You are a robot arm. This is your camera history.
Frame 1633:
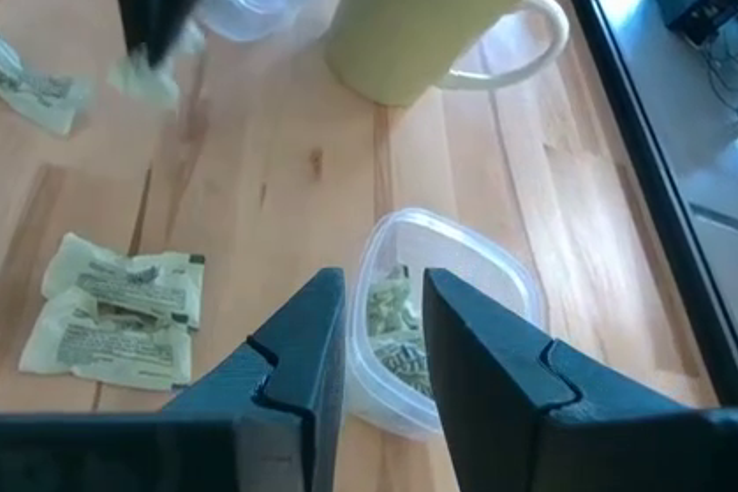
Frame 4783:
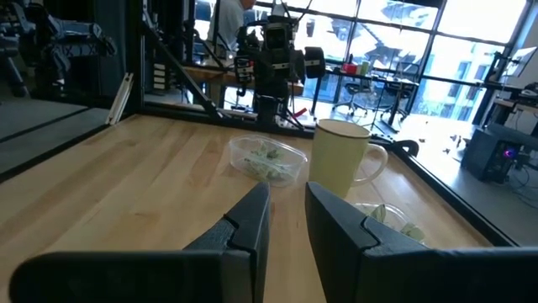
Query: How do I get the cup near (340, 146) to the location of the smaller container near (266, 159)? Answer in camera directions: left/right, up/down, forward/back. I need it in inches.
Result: Left by 4.7 in, then down by 0.9 in, then forward by 2.4 in.
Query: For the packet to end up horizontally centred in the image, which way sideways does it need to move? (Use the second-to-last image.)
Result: Right.
